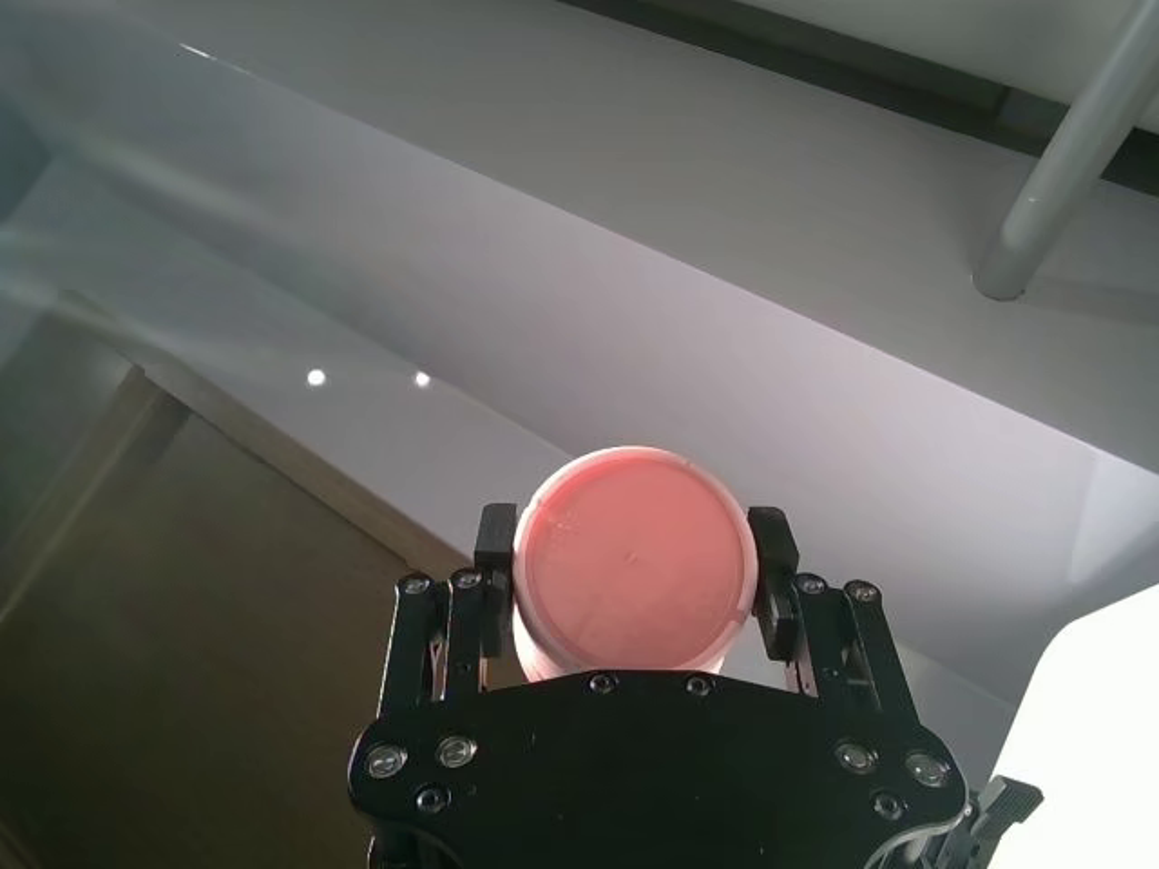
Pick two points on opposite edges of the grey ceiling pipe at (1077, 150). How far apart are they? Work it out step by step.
Real size ≈ 4.5 cm
Edge pixels: (1054, 136), (1103, 167)
Size in the image = √((1103 − 1054)² + (167 − 136)²) = 58 px
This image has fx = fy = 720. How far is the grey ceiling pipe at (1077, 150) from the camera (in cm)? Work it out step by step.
Distance = focal length × real size / size in the image = 720 × 4.5 / 58 = 55.9 cm
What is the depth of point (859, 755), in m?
0.104
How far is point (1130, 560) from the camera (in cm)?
65.6
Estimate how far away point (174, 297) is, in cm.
147.8
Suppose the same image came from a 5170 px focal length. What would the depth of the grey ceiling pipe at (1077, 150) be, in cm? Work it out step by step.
Distance = focal length × real size / size in the image = 5170 × 4.5 / 58 = 401.1 cm
